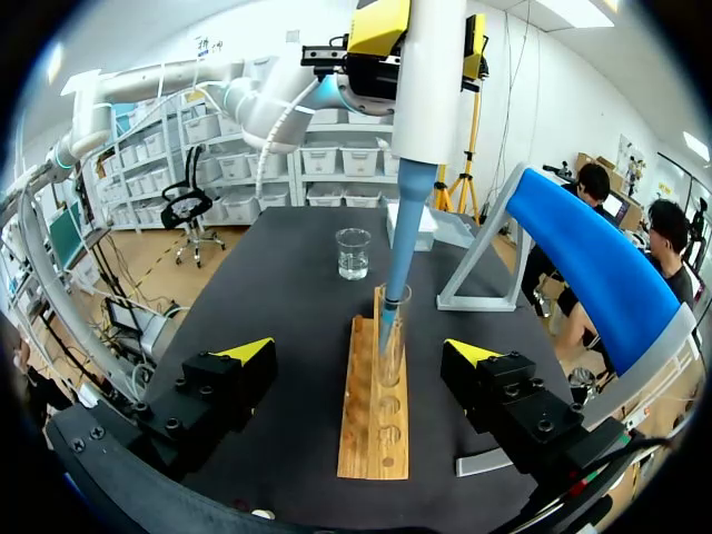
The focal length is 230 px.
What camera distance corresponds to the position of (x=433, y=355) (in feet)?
1.054

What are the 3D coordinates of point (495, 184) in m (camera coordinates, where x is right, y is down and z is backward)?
(1.492, -0.831, -2.193)

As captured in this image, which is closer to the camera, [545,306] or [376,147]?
[545,306]

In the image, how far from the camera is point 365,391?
0.264m

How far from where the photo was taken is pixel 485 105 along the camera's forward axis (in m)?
1.723

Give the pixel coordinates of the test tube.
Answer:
[397, 357]

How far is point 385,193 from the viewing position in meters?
2.114

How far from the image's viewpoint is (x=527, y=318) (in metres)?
0.364

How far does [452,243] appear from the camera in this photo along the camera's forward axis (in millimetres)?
532

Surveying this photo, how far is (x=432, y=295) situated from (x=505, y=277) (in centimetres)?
20.4

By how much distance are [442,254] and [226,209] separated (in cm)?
209.9

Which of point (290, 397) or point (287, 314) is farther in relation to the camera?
point (287, 314)

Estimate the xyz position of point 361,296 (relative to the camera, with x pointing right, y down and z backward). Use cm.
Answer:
(0.1, 6.7, -42.4)

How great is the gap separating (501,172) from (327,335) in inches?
103.11

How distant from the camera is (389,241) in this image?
0.571m

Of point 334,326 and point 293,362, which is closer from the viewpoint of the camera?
point 293,362

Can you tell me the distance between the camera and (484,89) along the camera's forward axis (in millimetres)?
1627

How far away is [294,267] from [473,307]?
1.208ft
